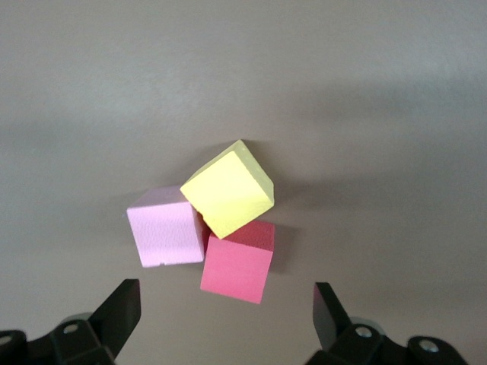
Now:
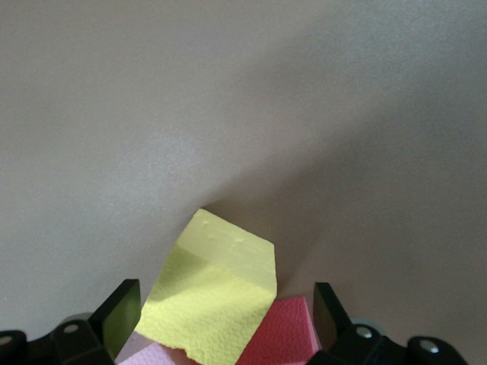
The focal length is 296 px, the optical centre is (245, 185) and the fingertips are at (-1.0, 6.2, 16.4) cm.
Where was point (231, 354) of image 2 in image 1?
[229, 228]
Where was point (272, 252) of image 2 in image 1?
[272, 187]
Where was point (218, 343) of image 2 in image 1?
[226, 218]
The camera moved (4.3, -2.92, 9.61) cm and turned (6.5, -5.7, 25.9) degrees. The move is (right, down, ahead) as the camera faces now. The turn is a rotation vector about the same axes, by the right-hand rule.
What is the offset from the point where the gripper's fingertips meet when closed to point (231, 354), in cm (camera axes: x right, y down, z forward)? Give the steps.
Same point in image 1: (229, 228)
Lens distortion: small
With the camera's turn undone = (229, 228) rotated by (-6.5, 5.7, -25.9) degrees = (286, 258)
Disparity in y = 258 - 354 = -96 px
Pixels from centre = 258 - 185 = 73 px
Depth = (focal length × move down - pixels from centre × move ahead) / disparity = (296 × (-2.92) - 73 × 9.61) / (-96) = (-864.32 - 701.53) / (-96) = -1565.85 / (-96) = 16.3 cm
Right of the camera = (x - centre x) × depth / focal length = (231 - 245) × 16.3 / 296 = -0.8 cm
Down from the camera = (y - centre y) × depth / focal length = (354 - 185) × 16.3 / 296 = 9.3 cm
From the fingertips = (right, down, depth) - fingertips = (-0.8, 9.3, 16.3) - (-1.0, 6.2, 16.4) = (0.2, 3.1, -0.1) cm
Between the fingers? no
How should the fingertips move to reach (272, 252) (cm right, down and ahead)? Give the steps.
Same point in image 1: (272, 187)
Lens distortion: small
With the camera's turn undone = (272, 187) rotated by (-6.5, 5.7, -25.9) degrees = (307, 201)
Disparity in y = 201 - 252 = -51 px
Pixels from centre = 201 - 185 = 16 px
Depth = (focal length × move down - pixels from centre × move ahead) / disparity = (296 × (-2.92) - 16 × 9.61) / (-51) = (-864.32 - 153.76) / (-51) = -1018.08 / (-51) = 20.0 cm
Right of the camera = (x - centre x) × depth / focal length = (272 - 245) × 20.0 / 296 = 1.8 cm
Down from the camera = (y - centre y) × depth / focal length = (252 - 185) × 20.0 / 296 = 4.5 cm
From the fingertips = (right, down, depth) - fingertips = (1.8, 4.5, 20.0) - (-1.0, 6.2, 16.4) = (2.8, -1.7, 3.6) cm
Between the fingers? no
